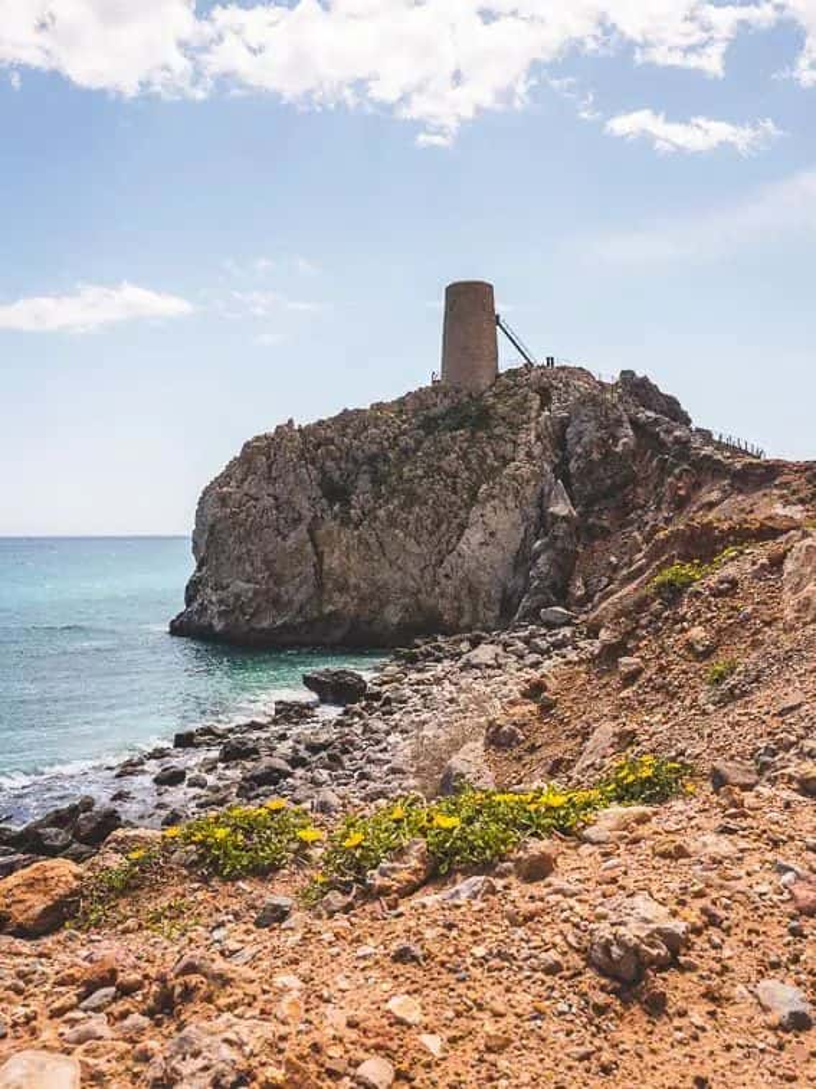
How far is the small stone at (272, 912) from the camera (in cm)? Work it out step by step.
Edge pixels: (256, 912), (292, 912)
True size ≈ 31.3 cm
Size in pixels = 292 - 256 = 36 px
Focal length ≈ 800 px
Distance = focal length * true size / size in pixels = 800 * 31.3 / 36 = 695.6 cm
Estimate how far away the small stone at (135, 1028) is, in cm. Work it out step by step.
Edge pixels: (115, 1027), (149, 1027)
True size ≈ 21.3 cm
Size in pixels = 149 - 115 = 34 px
Distance = focal length * true size / size in pixels = 800 * 21.3 / 34 = 501.2 cm
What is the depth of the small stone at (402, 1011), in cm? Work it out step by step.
Edge pixels: (387, 1011), (422, 1011)
True size ≈ 21.3 cm
Size in pixels = 422 - 387 = 35 px
Distance = focal length * true size / size in pixels = 800 * 21.3 / 35 = 486.9 cm
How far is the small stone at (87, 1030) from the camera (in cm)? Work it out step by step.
Edge pixels: (63, 1040), (110, 1027)
True size ≈ 30.0 cm
Size in pixels = sqrt((110 - 63)^2 + (1040 - 1027)^2) = 49 px
Distance = focal length * true size / size in pixels = 800 * 30.0 / 49 = 489.8 cm
